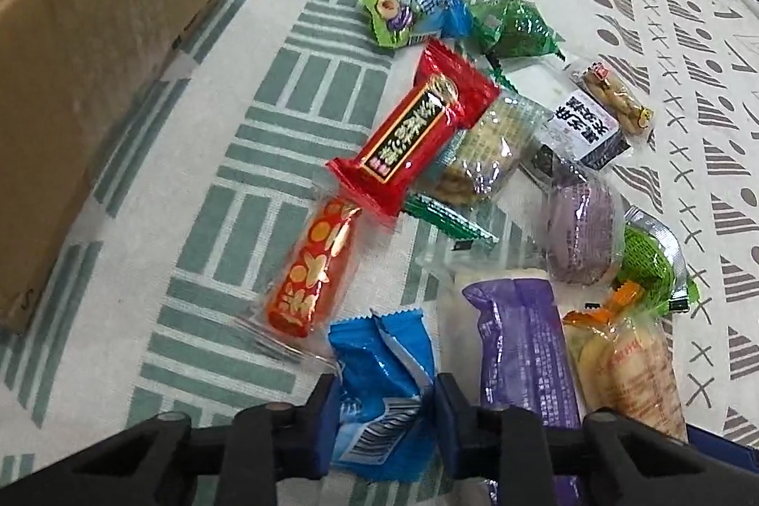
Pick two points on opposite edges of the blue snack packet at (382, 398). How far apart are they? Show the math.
True size ≈ 5.2 cm
Opposite edges: (380, 316), (385, 480)
Apparent size = sqrt((385 - 380)^2 + (480 - 316)^2) = 164 px
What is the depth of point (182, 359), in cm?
15.6
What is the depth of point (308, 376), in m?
0.164
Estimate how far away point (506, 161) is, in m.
0.191
